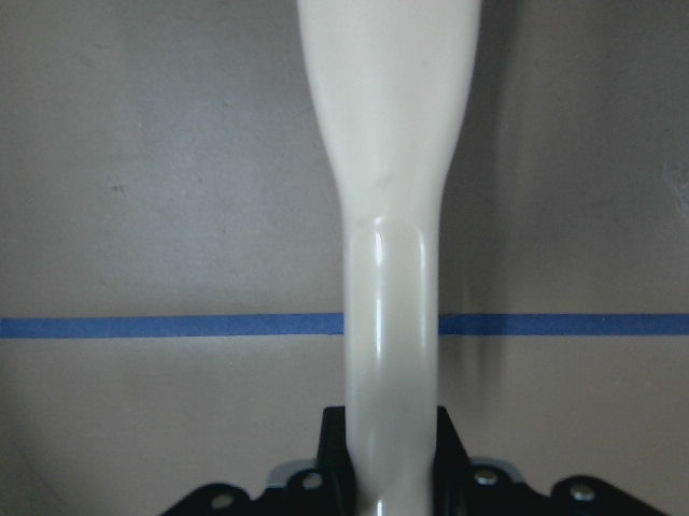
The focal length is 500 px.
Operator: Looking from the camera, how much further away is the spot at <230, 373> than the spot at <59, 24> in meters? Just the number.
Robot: 0.050
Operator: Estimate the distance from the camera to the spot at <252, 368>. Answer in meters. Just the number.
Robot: 0.206
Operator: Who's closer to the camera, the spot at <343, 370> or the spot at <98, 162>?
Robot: spot at <98, 162>
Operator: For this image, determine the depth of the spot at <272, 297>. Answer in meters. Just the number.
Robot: 0.191
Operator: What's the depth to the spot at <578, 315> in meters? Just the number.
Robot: 0.190
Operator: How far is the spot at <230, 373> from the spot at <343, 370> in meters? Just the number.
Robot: 0.047
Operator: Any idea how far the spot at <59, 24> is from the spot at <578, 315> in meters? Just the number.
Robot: 0.206
